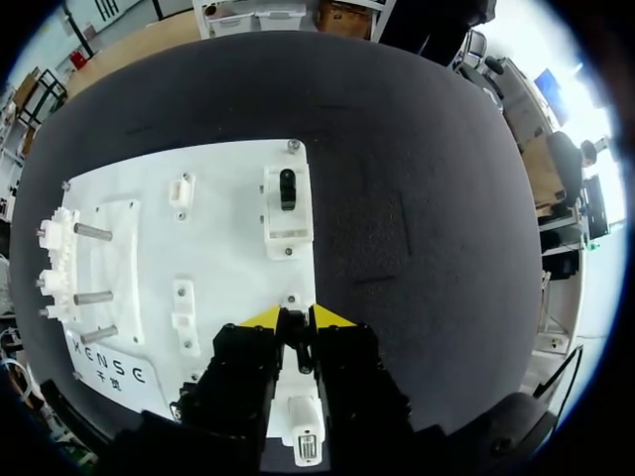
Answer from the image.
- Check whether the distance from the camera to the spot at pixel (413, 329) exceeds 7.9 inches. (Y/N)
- N
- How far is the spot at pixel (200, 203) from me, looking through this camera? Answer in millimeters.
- approximately 139 millimeters
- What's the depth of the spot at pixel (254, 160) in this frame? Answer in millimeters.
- approximately 149 millimeters
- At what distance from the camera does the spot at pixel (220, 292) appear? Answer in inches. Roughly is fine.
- approximately 5 inches
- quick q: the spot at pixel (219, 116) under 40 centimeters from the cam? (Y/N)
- Y
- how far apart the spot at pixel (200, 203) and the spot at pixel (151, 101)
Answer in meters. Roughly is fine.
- approximately 0.17 meters
